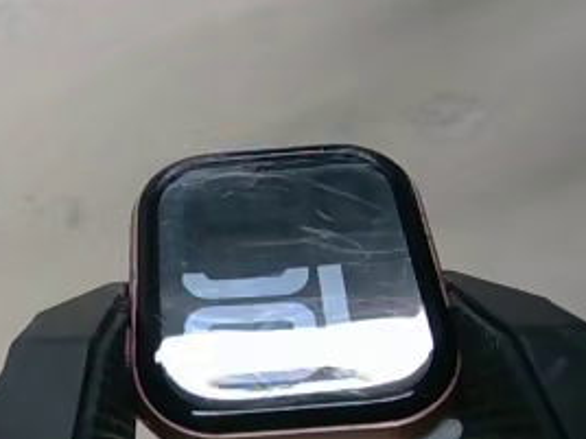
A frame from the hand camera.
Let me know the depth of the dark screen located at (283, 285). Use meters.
0.090 m
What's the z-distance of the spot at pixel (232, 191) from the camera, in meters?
0.101 m
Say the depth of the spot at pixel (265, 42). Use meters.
0.387 m
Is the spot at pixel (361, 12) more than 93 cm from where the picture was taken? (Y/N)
N
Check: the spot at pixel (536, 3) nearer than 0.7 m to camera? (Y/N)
Y
